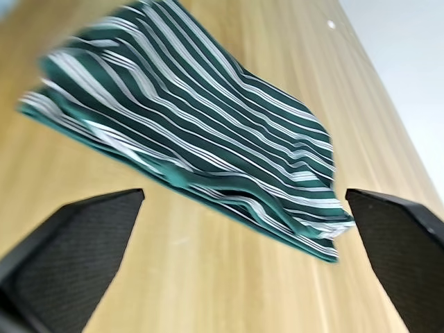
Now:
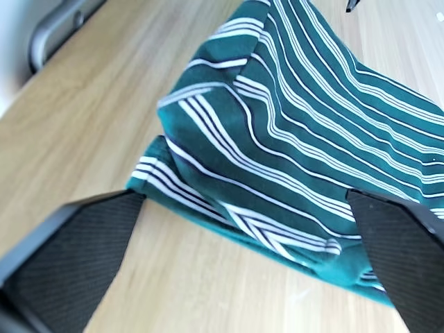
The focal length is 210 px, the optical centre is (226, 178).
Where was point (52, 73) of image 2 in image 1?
out of view
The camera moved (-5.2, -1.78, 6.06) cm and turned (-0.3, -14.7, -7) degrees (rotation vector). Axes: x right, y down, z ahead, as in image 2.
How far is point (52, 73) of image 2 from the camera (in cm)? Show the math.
Same point in image 1: out of view, so can't triangulate
Depth ≈ 10.0 cm
